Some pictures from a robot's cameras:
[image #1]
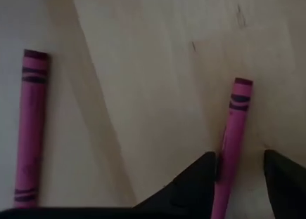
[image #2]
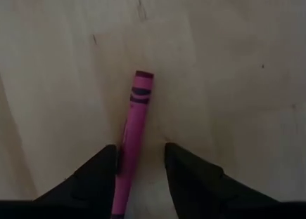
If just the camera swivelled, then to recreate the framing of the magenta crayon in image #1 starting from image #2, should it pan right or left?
left
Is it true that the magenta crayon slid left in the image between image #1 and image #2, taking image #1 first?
yes
